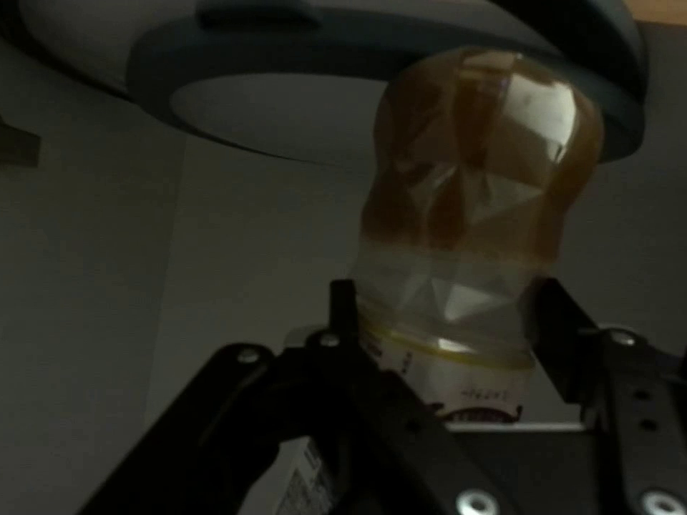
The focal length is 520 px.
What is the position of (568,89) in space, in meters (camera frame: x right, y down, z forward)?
(0.065, -0.049, 0.151)

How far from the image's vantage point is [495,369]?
14.4 centimetres

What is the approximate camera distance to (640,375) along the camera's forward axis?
0.336 ft

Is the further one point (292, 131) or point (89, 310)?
point (89, 310)

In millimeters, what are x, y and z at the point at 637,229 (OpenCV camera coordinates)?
(240, -23, 427)

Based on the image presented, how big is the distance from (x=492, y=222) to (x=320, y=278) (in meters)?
0.31

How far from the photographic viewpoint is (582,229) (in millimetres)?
432

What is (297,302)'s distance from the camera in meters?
0.46

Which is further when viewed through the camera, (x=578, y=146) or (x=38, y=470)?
(x=38, y=470)

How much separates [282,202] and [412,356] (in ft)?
1.07

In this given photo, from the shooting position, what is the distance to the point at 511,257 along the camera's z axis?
0.15m

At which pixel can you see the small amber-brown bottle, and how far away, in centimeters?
[482,158], 14.7 centimeters

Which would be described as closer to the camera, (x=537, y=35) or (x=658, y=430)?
(x=658, y=430)

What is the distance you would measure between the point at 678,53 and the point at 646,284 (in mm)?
289

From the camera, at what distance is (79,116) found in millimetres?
331

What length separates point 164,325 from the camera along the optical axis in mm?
478

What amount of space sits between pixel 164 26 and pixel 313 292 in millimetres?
289

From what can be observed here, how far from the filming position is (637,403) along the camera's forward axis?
0.306ft
